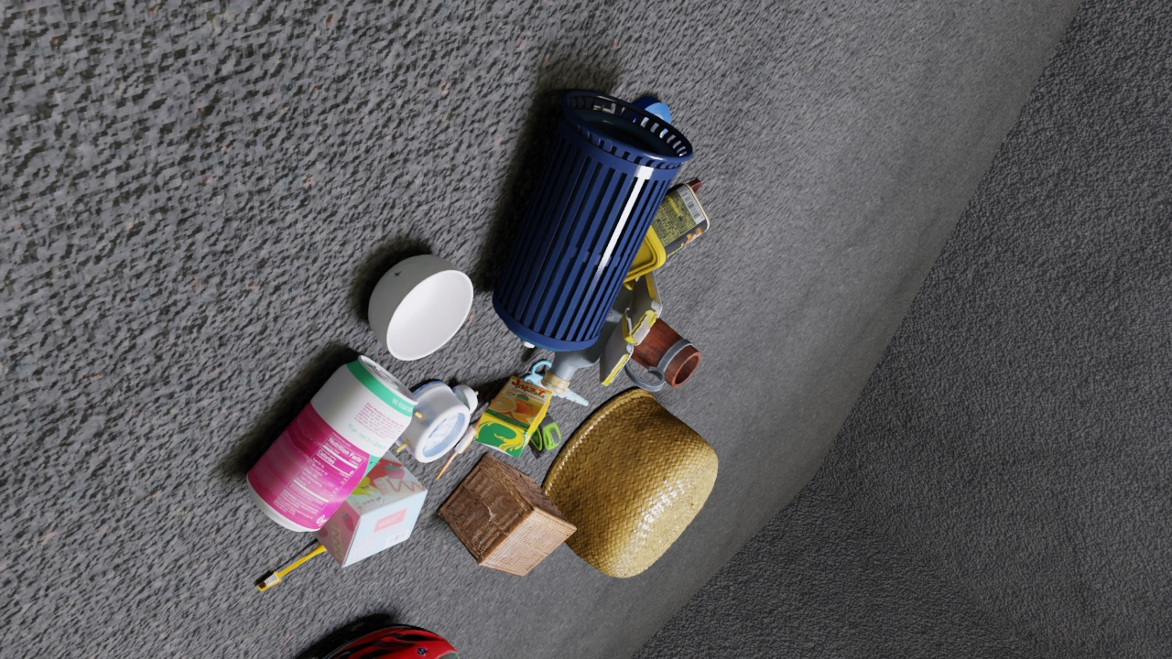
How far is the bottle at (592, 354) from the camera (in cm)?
107.3
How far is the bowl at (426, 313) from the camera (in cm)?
81.3
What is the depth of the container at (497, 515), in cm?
122.7
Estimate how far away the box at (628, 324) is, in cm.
108.5
